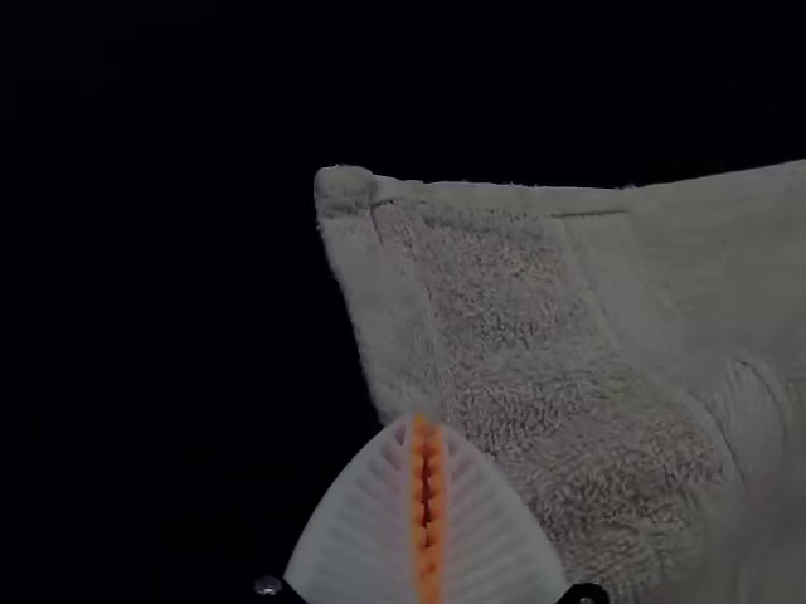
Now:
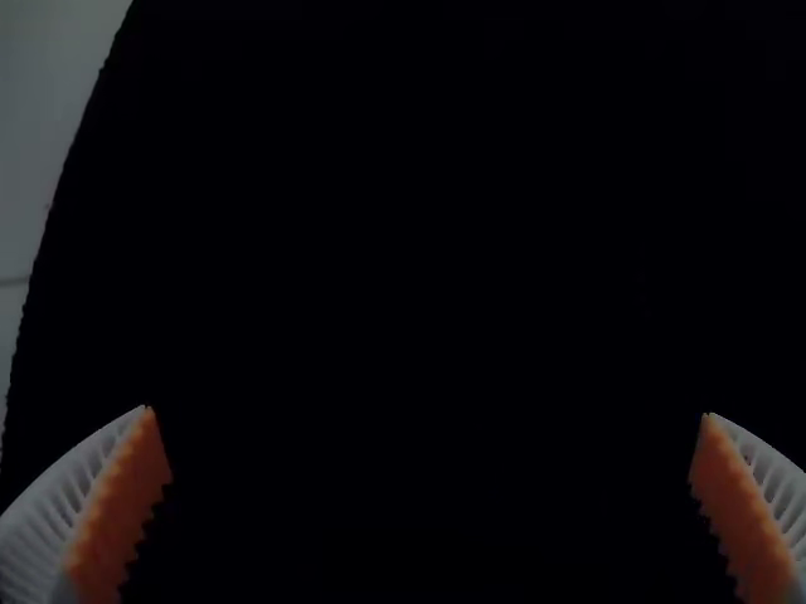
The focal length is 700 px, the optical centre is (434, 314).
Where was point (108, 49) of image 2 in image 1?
out of view
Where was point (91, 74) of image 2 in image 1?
out of view
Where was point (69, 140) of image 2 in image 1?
out of view
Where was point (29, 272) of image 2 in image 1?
out of view
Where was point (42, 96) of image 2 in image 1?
out of view
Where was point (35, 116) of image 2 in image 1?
out of view
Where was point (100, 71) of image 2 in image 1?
out of view
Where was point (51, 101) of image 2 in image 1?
out of view
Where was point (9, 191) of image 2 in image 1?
out of view
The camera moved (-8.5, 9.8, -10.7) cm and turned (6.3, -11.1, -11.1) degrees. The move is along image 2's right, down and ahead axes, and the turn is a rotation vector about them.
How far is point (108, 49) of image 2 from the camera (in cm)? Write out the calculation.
Same point in image 1: out of view, so can't triangulate
Depth by eye ≈ 35.8 cm
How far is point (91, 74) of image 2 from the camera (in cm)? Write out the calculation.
Same point in image 1: out of view, so can't triangulate
Depth by eye ≈ 34.4 cm
